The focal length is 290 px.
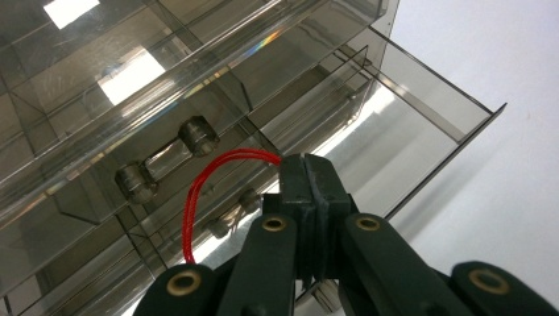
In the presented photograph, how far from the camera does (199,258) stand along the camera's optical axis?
0.163 metres

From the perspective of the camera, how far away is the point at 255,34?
9.0cm

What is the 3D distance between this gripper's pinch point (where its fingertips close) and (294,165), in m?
0.011

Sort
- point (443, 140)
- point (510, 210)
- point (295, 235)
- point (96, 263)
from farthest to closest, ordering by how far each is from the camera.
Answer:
point (443, 140) > point (510, 210) > point (96, 263) > point (295, 235)

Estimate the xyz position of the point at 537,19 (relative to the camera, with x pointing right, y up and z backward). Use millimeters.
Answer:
(193, 105, -214)

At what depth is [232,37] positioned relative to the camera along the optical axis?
0.295 ft

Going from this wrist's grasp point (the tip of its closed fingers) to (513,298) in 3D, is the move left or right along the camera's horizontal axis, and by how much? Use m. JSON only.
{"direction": "right", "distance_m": 0.032}

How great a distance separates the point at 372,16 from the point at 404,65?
1.11 inches

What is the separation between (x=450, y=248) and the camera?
0.505 feet

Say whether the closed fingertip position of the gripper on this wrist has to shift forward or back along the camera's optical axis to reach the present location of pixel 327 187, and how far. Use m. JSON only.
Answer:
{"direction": "back", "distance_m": 0.028}

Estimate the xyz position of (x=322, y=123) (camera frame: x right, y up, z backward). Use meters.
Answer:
(0.029, 0.024, -0.193)

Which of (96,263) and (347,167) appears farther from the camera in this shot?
(347,167)

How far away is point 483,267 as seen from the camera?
0.189 ft

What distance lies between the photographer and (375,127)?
19.0cm

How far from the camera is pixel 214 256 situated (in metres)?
0.164

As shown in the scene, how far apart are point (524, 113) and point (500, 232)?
0.083 metres

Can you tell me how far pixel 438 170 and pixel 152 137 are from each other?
0.330 feet

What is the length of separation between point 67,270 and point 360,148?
165 millimetres

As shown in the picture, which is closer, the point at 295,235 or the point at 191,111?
the point at 295,235

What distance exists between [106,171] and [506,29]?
27.6 cm

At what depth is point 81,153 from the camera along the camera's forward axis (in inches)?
3.11

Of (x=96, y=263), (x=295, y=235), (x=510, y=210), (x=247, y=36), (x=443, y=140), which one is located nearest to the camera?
(x=295, y=235)

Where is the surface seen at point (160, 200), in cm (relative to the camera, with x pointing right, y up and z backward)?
(-5.2, -1.8, -12.4)

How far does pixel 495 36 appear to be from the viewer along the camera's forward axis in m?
0.212

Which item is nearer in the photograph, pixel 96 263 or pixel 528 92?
pixel 96 263

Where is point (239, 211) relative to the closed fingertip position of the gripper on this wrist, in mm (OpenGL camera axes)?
(-34, -24, -59)
